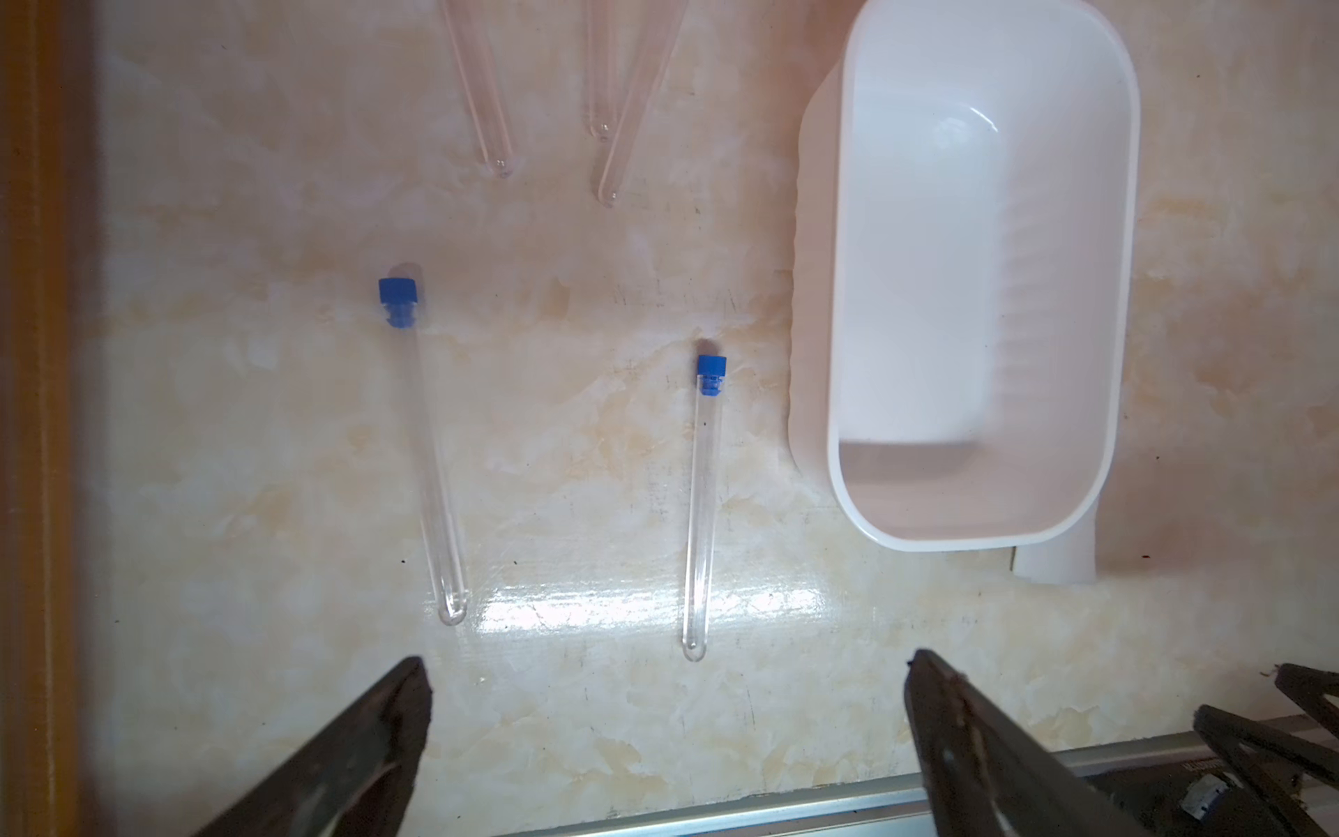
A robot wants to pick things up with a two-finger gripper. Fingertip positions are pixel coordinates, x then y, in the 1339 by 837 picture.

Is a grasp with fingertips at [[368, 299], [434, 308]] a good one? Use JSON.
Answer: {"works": true}

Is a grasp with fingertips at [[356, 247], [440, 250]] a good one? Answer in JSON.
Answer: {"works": false, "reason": "misses"}

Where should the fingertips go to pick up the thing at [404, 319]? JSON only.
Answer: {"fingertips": [[361, 306], [444, 305]]}

